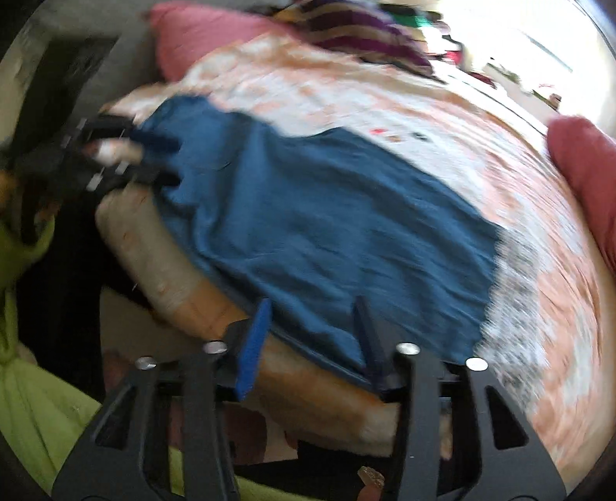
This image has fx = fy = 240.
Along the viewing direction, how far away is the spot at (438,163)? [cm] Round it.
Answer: 29 cm
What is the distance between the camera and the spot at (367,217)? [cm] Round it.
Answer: 20 cm
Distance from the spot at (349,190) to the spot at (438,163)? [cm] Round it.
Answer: 19 cm
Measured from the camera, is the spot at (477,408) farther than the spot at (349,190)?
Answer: nope
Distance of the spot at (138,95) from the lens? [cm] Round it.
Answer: 38 cm
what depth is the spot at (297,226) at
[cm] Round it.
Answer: 19 cm
